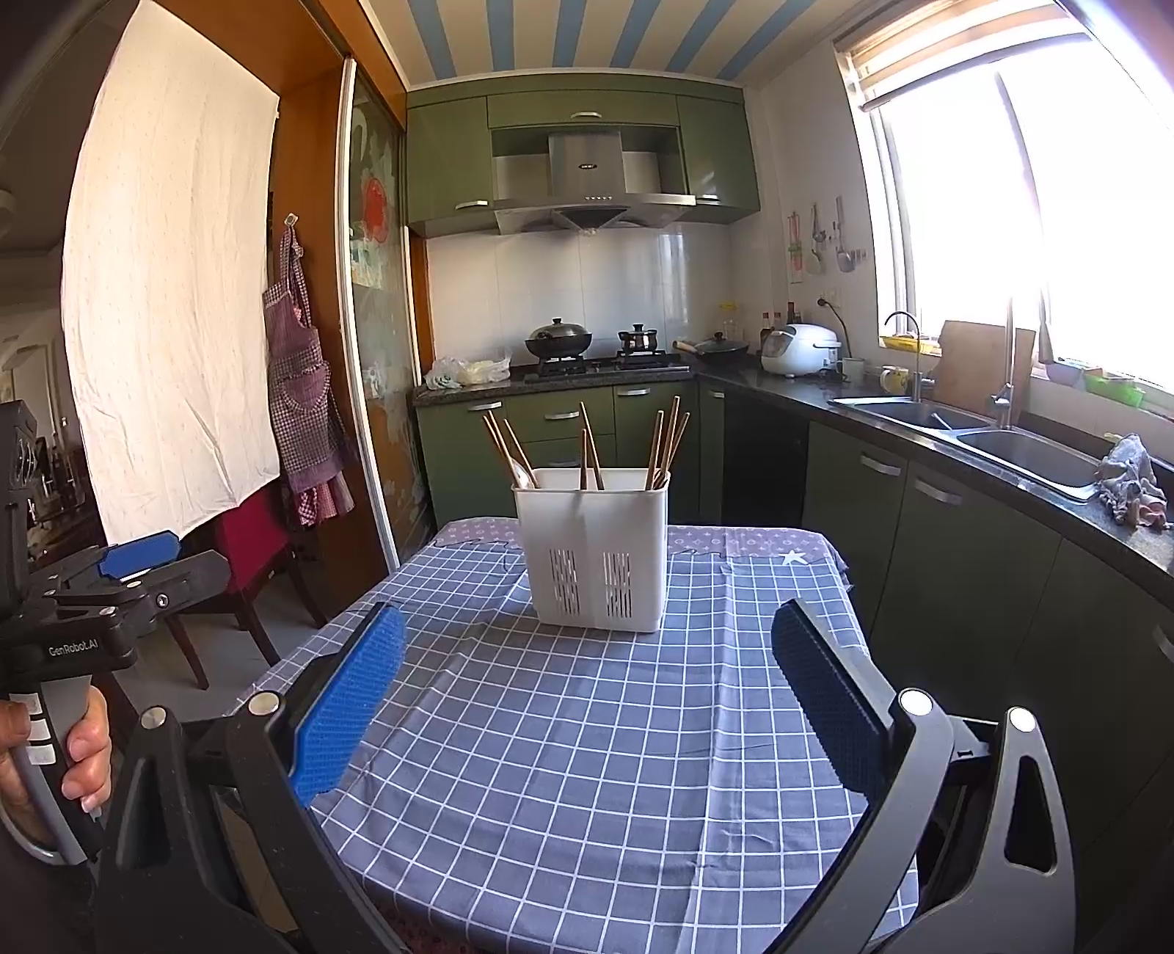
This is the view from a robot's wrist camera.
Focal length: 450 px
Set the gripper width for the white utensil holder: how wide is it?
0.138 m

